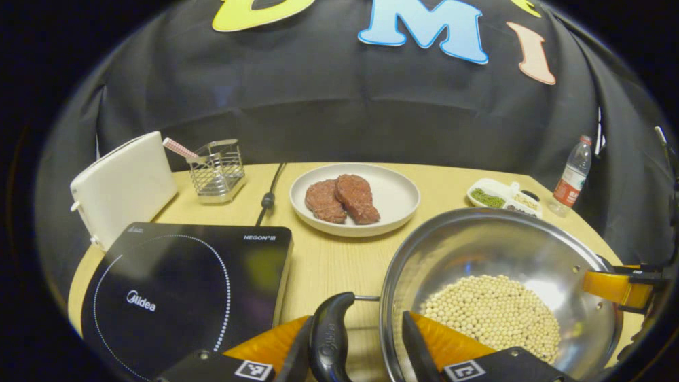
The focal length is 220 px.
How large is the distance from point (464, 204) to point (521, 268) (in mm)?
197

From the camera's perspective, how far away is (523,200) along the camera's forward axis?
349 millimetres

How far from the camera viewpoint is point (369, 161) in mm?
597

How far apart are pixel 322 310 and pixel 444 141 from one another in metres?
0.588

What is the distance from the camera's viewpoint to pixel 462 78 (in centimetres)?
45.2

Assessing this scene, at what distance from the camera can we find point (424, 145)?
56.5 cm

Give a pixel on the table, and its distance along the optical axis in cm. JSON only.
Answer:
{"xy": [334, 265], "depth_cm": 24.4}

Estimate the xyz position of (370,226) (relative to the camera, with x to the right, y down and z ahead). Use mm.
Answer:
(38, 48, 260)

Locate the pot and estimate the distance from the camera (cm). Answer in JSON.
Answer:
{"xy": [504, 251], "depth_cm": 19.8}

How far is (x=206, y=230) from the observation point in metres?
0.217

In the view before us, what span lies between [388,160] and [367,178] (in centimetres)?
19.7

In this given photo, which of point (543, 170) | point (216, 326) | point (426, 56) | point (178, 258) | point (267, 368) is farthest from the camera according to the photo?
point (543, 170)

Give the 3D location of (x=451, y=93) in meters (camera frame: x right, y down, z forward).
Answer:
(0.291, -0.314, 0.480)

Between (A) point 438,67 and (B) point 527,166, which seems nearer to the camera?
(A) point 438,67

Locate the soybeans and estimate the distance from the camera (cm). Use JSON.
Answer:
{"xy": [493, 313], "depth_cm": 15.0}

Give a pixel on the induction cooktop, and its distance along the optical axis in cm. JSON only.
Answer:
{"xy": [187, 285], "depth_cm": 14.5}

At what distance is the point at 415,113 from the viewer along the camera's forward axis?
51.9cm

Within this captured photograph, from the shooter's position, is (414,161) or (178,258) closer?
(178,258)

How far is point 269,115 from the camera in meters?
0.512

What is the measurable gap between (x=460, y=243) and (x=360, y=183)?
21.0cm

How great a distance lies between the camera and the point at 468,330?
13.9 cm
